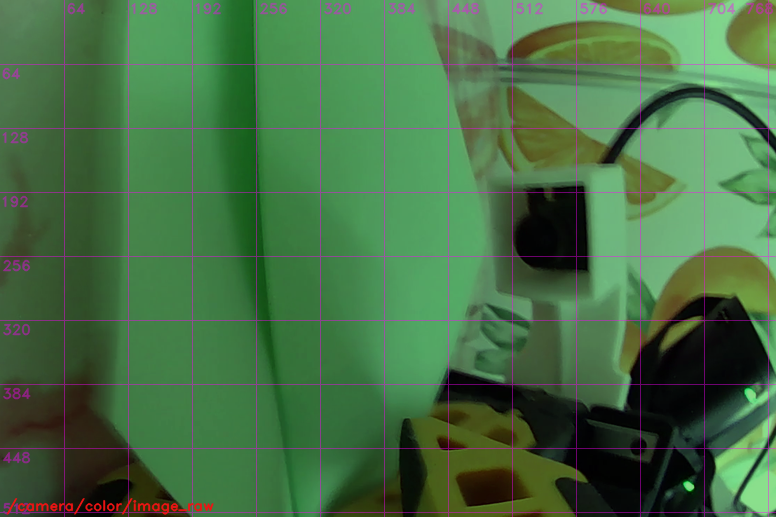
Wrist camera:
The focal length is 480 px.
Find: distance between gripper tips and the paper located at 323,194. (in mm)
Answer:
Around 49 millimeters, I'd say.
